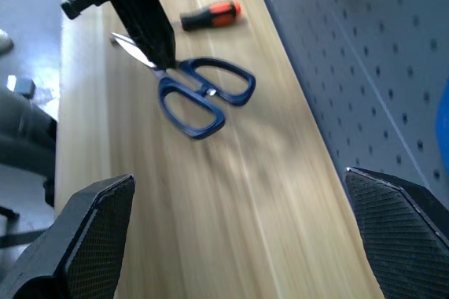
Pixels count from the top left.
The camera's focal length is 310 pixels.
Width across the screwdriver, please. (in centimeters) 3.2 cm.
